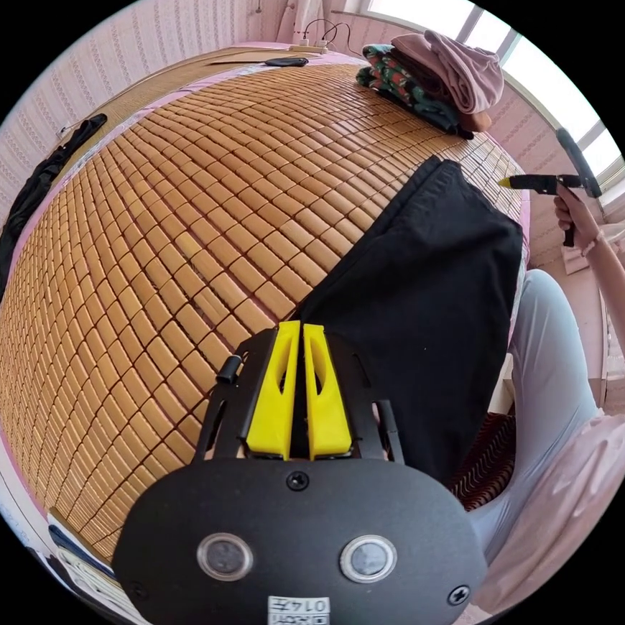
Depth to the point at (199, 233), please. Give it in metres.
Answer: 0.211 metres
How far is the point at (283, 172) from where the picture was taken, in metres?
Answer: 0.250 metres
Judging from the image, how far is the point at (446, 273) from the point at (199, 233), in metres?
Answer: 0.310 metres
